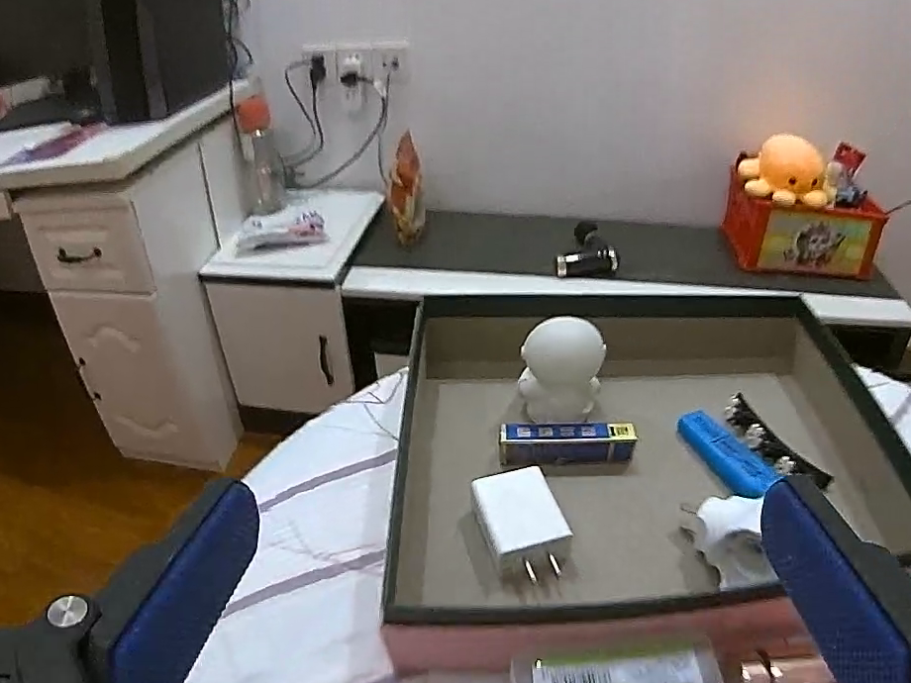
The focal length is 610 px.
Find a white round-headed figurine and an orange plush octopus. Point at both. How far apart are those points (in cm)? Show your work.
White round-headed figurine: at (565, 351), depth ≈ 35.3 cm
Orange plush octopus: at (791, 168), depth ≈ 109.7 cm
Offset across the image ≈ 61.3 cm
Depth offset = 109.7 − 35.3 = 74.4 cm
Straight-line distance = √(offset across the image² + depth offset²) = √(61.3² + 74.4²) = 96.4 cm
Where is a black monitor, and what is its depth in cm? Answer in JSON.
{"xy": [32, 21], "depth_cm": 101.4}
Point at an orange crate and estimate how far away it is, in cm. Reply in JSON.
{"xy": [841, 240], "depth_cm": 114.9}
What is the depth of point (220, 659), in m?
0.23
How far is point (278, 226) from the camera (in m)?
1.21
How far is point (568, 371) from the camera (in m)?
0.35
